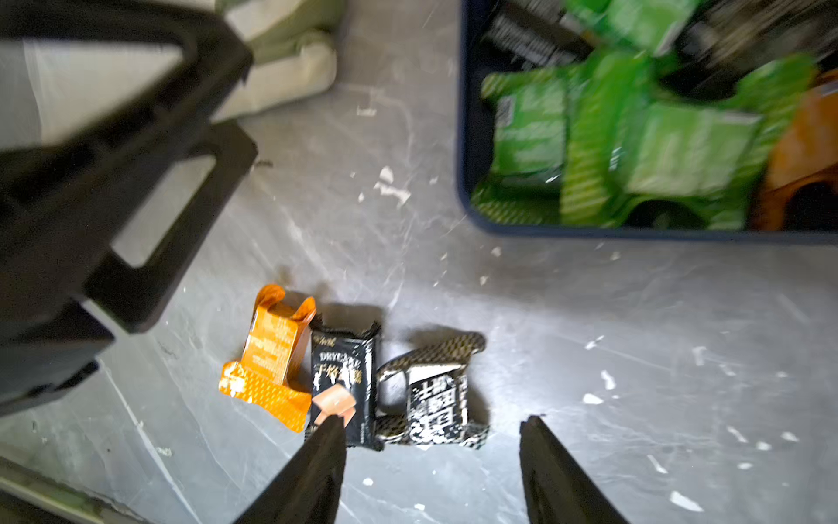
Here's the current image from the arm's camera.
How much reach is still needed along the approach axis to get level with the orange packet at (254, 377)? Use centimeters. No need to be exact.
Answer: 8 centimeters
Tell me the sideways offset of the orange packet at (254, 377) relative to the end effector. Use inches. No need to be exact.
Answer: Left 5 inches
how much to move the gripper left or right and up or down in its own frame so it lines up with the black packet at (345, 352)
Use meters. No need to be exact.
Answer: Left 0.05 meters; down 0.04 meters
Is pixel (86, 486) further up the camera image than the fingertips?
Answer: No
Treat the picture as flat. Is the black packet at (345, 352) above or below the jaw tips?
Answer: Above
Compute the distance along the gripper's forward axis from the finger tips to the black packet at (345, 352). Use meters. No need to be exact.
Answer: 0.07 meters
